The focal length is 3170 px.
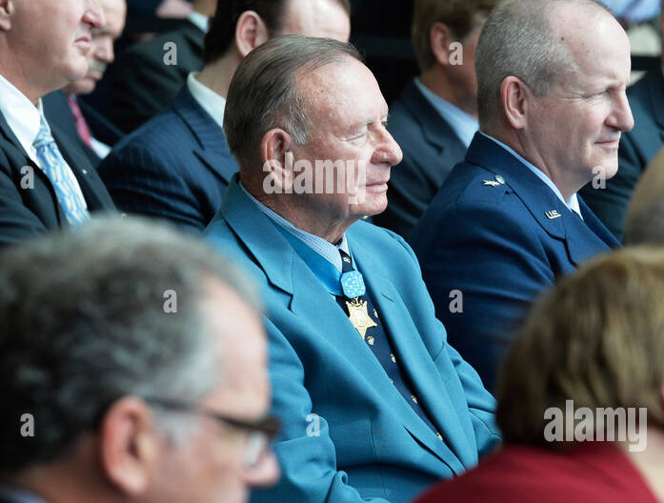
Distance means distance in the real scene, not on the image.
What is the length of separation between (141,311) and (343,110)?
10.5 feet

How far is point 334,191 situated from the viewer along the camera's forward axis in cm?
598

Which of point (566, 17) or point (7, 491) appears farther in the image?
point (566, 17)

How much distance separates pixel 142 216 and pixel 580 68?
50.0 inches

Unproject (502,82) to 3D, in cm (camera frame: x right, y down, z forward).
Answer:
(40, -39, 736)

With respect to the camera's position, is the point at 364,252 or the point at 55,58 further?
the point at 55,58

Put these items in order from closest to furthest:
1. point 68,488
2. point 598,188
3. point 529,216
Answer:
point 68,488
point 529,216
point 598,188

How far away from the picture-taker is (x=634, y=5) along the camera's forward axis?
11905mm

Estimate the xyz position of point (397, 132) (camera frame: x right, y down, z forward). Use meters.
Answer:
(0.19, -0.35, 9.30)

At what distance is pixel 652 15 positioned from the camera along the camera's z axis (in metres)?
12.1

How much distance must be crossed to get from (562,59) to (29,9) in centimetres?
132

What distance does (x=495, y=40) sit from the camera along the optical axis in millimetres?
7459

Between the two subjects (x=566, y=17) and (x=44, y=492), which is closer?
(x=44, y=492)

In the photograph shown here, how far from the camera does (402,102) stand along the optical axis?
9716 millimetres

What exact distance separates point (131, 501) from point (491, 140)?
423 cm

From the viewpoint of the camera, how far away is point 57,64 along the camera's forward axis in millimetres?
7637

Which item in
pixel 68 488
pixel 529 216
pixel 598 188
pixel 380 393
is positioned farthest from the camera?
pixel 598 188

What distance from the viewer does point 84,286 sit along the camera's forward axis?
3075 mm

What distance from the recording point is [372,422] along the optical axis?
5.67m

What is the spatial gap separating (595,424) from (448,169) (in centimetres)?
571

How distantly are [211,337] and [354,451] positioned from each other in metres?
2.52

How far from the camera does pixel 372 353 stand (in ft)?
19.2

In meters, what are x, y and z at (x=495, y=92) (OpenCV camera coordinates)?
(0.38, -0.37, 7.38)
